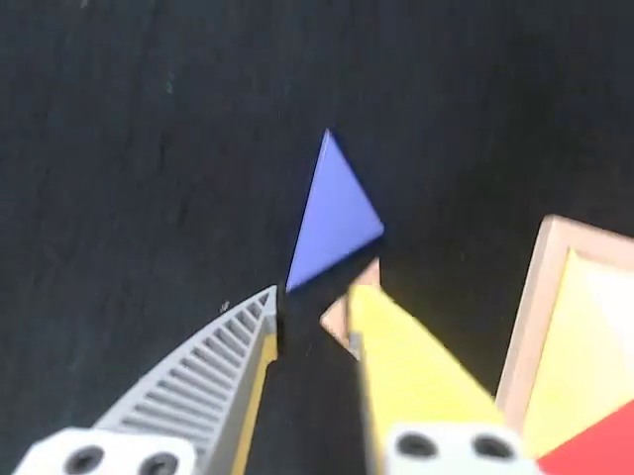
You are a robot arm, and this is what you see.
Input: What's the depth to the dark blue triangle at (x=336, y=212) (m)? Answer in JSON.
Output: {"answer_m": 0.188}
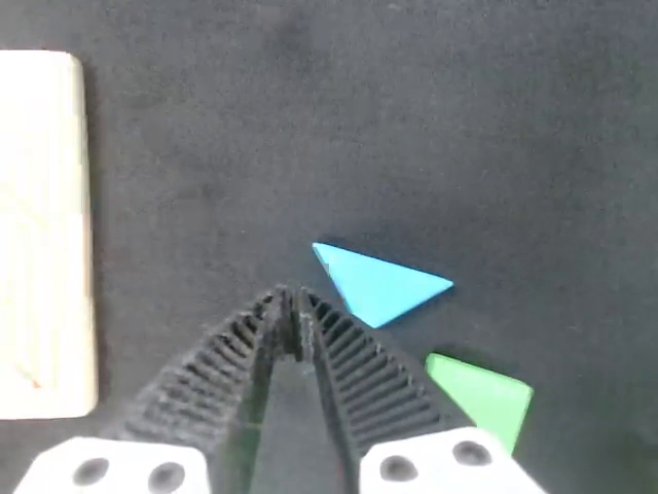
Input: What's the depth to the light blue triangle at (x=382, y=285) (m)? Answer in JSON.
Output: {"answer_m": 0.158}
